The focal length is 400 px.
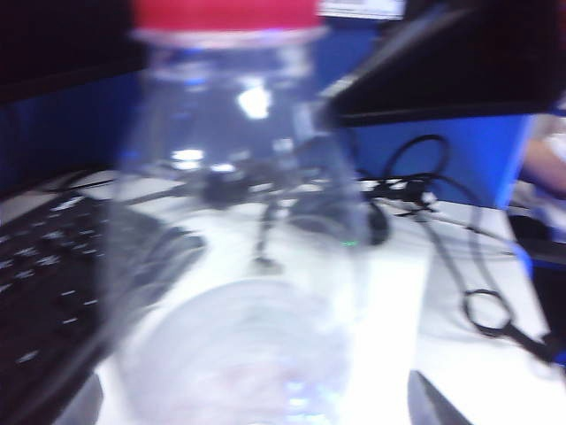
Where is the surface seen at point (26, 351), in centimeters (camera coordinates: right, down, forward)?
(-15.3, 8.0, 23.4)

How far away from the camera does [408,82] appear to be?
148 mm

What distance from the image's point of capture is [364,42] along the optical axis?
53.8 cm

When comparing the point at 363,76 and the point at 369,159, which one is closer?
the point at 363,76

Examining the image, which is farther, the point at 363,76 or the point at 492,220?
the point at 492,220

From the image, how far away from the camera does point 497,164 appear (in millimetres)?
505

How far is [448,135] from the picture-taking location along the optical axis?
512mm

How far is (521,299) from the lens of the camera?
383mm

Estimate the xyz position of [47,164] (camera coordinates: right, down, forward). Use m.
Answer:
(-0.317, -0.064, 0.527)

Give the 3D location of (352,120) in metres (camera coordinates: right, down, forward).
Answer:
(0.023, -0.034, 0.149)

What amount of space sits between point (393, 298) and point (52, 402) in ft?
0.794

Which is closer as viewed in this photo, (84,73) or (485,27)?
(485,27)

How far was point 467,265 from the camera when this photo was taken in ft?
1.396

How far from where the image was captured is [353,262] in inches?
14.41

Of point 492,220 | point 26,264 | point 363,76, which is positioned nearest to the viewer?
point 363,76

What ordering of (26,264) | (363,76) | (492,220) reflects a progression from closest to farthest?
(363,76)
(26,264)
(492,220)

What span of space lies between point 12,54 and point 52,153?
0.905 feet

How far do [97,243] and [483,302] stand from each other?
34.5 centimetres

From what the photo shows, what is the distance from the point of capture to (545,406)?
286mm

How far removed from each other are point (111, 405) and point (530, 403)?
0.920ft

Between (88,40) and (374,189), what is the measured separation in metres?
0.325

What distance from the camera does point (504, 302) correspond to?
0.370 meters

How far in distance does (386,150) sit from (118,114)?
42.1 centimetres
